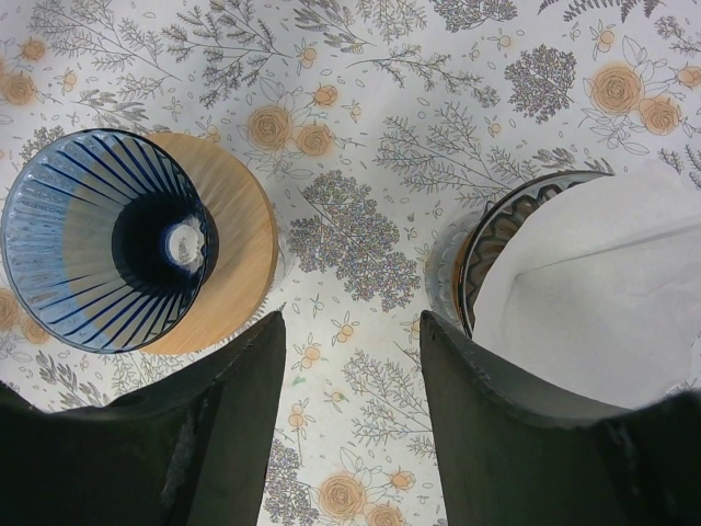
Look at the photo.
Input: If you stretched a string from pixel (x=595, y=68) straight to pixel (x=387, y=434), how long would it be?
Output: approx. 13.8 inches
Input: From the camera's point of view, how much farther is pixel (x=360, y=293) than pixel (x=612, y=246)?
Output: approx. 7.4 inches
Input: Depth reading at pixel (x=502, y=159)?
Output: approx. 14.0 inches
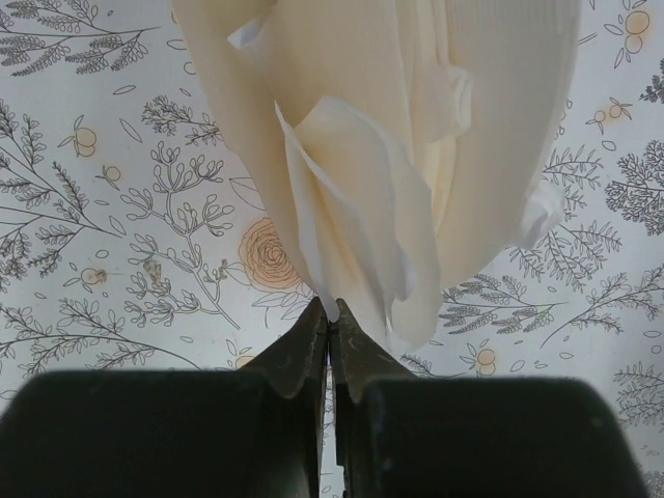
Input: If you stretched a string from pixel (x=332, y=458) straight to pixel (x=123, y=294), how long would it be?
Output: approx. 6.0 inches
Input: From the camera's point of view, how much farther is pixel (x=71, y=280) than pixel (x=81, y=411)?
Output: approx. 6.9 inches
Input: Depth reading at pixel (x=123, y=294)?
Output: approx. 8.3 inches
